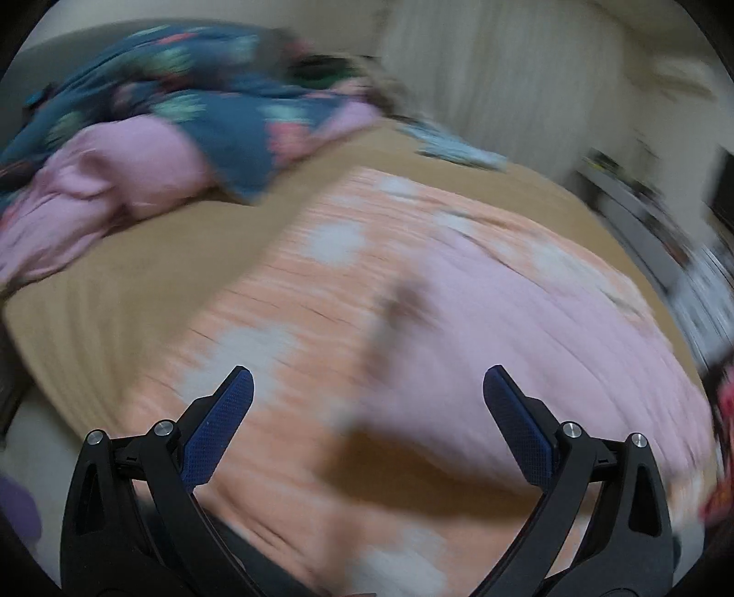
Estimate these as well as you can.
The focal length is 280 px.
<question>For this image, determine the depth of point (519, 96).
a: 3.34 m b: 1.10 m c: 5.82 m d: 1.91 m</question>
<answer>d</answer>
<question>How much further from the camera does point (490, 64) appear to be than point (322, 281)?
a: 2.31 m b: 0.84 m c: 1.39 m</question>
<answer>c</answer>
<question>Which is farther out, point (369, 77) or point (438, 76)?
a: point (369, 77) b: point (438, 76)</question>
<answer>b</answer>
<question>Which would the camera see as farther away: point (560, 187) or point (186, 291)?
a: point (186, 291) b: point (560, 187)</question>
<answer>b</answer>
<question>Tell me the distance between point (490, 64) and point (438, 76).
a: 0.26 m b: 1.10 m c: 0.54 m d: 2.24 m</question>
<answer>c</answer>
